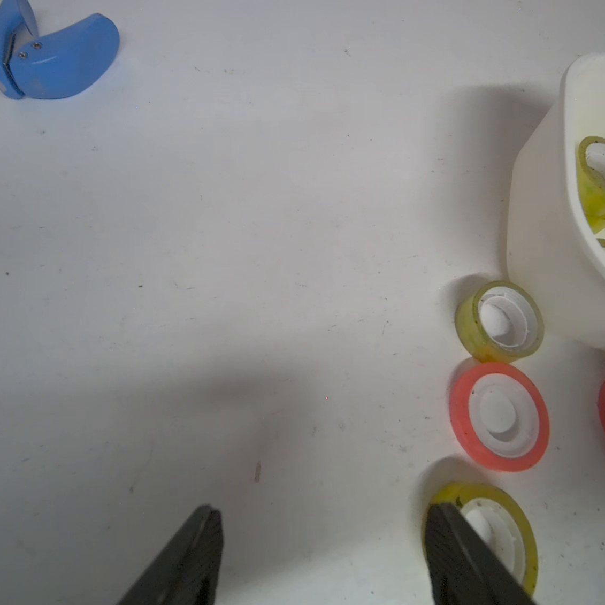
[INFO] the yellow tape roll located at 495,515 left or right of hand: right
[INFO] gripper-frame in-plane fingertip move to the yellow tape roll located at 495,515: right: 7.6 cm, down: 6.1 cm
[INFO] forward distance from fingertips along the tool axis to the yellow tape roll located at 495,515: 4.4 cm
